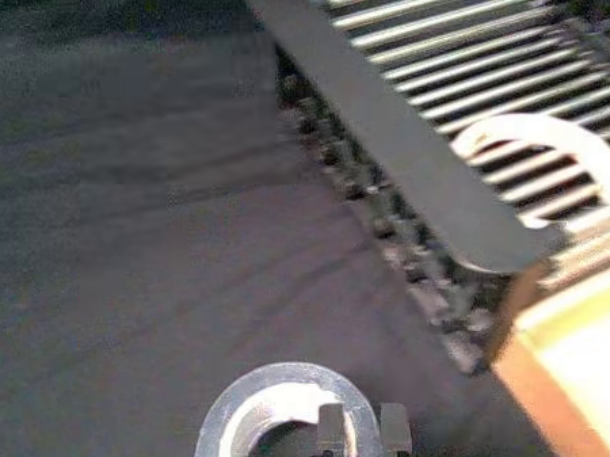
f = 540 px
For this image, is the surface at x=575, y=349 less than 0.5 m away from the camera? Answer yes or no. yes
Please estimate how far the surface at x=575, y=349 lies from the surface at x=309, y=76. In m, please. approx. 0.174 m
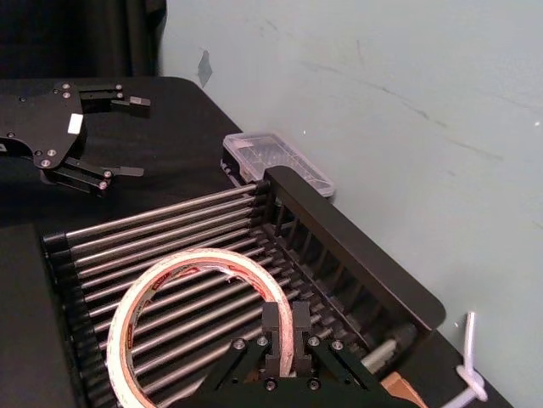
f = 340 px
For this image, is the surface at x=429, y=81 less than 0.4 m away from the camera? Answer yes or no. yes
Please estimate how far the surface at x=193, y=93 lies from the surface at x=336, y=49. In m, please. approx. 0.407 m
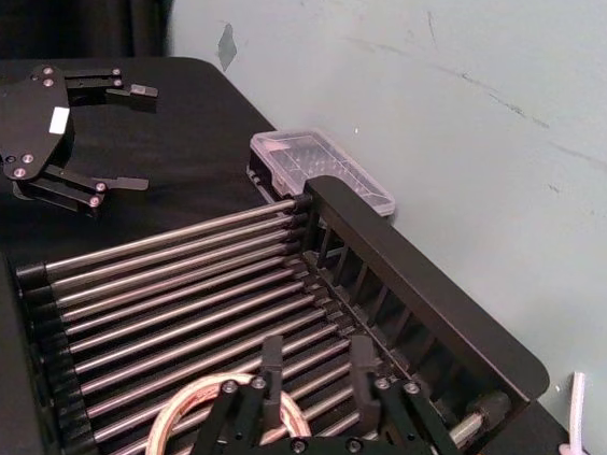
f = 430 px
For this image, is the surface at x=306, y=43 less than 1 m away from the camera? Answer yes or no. yes
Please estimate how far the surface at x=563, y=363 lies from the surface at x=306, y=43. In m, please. approx. 0.418 m
